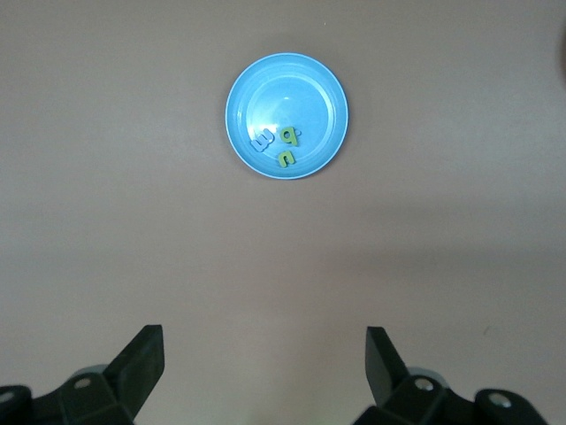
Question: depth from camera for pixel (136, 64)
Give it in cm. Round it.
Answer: 58 cm

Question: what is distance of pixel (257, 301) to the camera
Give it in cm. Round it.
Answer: 63 cm

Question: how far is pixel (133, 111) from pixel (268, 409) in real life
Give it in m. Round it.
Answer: 0.61 m

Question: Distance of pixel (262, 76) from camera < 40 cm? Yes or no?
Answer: No

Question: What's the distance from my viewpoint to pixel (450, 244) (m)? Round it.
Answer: 0.59 m

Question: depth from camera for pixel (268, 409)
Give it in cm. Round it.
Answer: 66 cm

